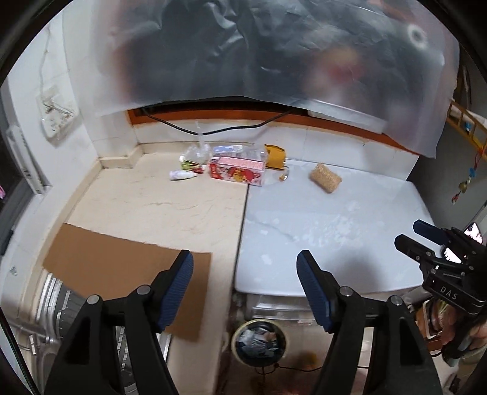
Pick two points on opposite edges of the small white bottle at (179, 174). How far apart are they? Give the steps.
Physical span: about 7.2 cm
Edges: (169, 175), (197, 173)
Apparent span = sqrt((197 - 169)^2 + (175 - 173)^2) = 28 px
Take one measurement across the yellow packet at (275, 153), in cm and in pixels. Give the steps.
Physical span: about 6.6 cm
Edges: (275, 145), (275, 170)
Apparent span = 170 - 145 = 25 px
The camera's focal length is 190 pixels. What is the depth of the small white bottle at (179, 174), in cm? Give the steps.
Distance from the camera = focal length * physical span / apparent span = 190 * 7.2 / 28 = 48.9 cm
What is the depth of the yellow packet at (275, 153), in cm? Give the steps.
Distance from the camera = focal length * physical span / apparent span = 190 * 6.6 / 25 = 50.2 cm
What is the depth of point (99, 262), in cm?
30.5
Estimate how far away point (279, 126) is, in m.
0.463
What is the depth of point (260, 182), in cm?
44.6
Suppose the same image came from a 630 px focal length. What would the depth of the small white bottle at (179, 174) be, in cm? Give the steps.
Distance from the camera = focal length * physical span / apparent span = 630 * 7.2 / 28 = 162.0 cm
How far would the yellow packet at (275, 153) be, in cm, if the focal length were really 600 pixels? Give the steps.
Distance from the camera = focal length * physical span / apparent span = 600 * 6.6 / 25 = 158.4 cm
